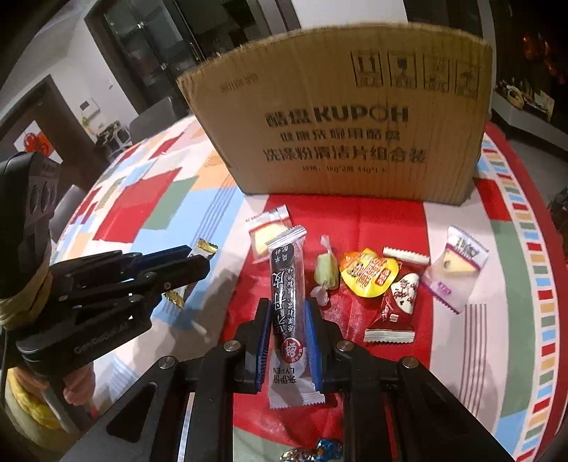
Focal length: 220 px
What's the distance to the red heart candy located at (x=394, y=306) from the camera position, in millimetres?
It's 119 mm away.
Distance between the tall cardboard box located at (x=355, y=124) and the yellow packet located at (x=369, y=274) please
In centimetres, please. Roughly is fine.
Roughly 10 cm in a straight line.
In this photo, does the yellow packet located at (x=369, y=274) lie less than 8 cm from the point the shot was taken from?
no
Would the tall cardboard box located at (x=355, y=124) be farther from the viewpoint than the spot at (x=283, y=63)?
yes
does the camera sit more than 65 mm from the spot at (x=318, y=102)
yes
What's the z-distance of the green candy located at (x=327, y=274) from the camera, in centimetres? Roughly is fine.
The green candy located at (x=327, y=274) sits about 15 cm away.
